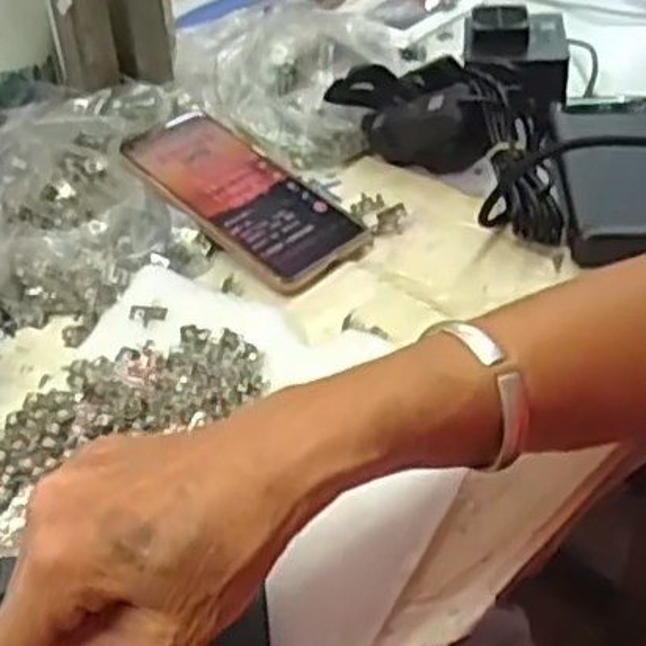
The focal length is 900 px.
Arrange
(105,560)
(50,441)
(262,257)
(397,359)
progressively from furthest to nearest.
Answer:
(262,257), (50,441), (397,359), (105,560)

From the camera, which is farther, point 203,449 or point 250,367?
point 250,367

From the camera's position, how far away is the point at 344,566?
0.393 metres

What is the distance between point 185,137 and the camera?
1.881ft

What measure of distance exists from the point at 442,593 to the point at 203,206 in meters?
0.265

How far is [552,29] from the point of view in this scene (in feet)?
2.113

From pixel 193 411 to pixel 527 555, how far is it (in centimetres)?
16.0

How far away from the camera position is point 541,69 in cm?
61.7

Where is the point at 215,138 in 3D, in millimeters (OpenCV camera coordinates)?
(-70, -120, 577)

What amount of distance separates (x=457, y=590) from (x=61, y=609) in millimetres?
164

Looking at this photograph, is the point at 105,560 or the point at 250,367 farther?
the point at 250,367

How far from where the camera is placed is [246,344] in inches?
18.13

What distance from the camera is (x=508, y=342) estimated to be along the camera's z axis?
344mm

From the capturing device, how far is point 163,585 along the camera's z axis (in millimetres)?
284

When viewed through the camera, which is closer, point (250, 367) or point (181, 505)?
point (181, 505)

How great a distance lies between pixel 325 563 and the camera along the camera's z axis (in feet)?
1.294

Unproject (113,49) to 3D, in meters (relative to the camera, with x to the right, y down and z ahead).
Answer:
(-0.147, -0.192, 0.607)

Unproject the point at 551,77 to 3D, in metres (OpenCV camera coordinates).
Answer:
(0.156, -0.168, 0.616)

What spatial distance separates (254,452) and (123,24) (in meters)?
0.413

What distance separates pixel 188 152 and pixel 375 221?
12.6cm

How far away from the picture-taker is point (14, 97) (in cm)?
64.7

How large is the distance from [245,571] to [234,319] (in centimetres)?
20.1

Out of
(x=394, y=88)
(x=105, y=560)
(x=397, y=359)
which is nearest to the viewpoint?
(x=105, y=560)
